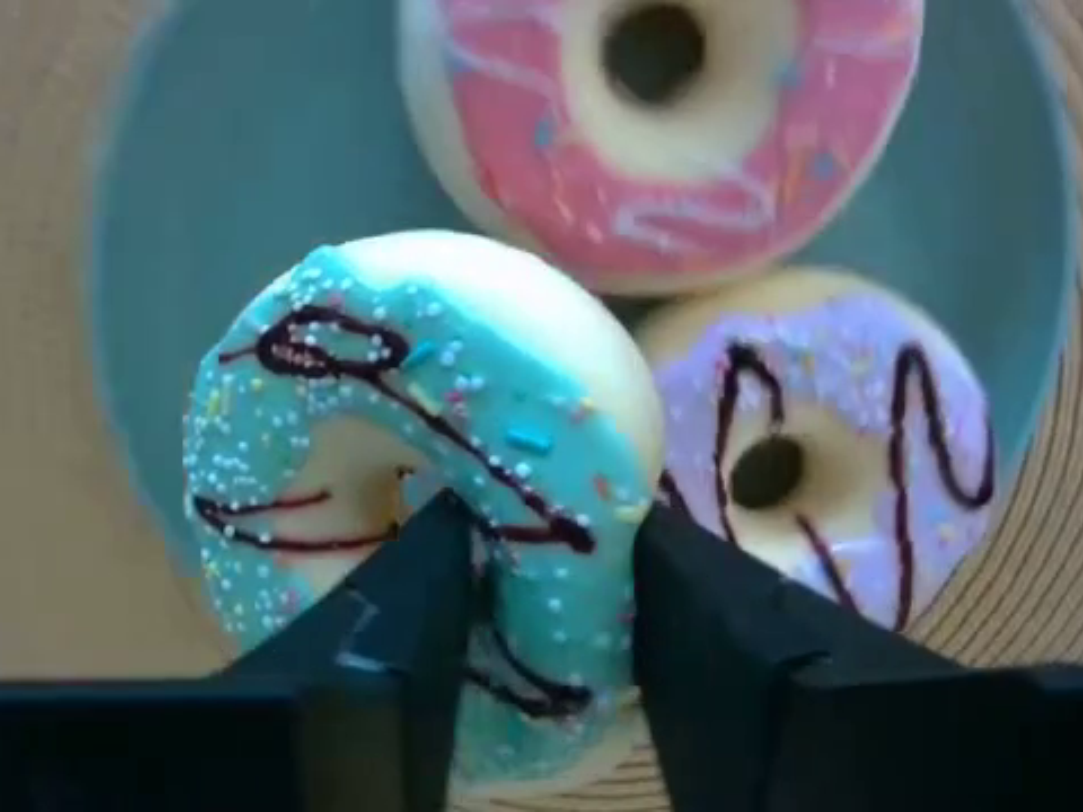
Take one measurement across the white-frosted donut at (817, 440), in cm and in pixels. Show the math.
Actual size ≈ 7.8 cm
Edge pixels: (645, 320), (992, 523)
Size in pixels = √((992 − 645)² + (523 − 320)²) = 402 px
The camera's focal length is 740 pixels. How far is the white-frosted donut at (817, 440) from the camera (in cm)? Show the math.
Distance = focal length × actual size / size in pixels = 740 × 7.8 / 402 = 14.4 cm
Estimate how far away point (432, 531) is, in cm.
8.8
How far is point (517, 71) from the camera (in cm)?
11.0
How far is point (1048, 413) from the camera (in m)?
0.174
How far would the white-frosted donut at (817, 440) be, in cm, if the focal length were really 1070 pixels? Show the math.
Distance = focal length × actual size / size in pixels = 1070 × 7.8 / 402 = 20.8 cm
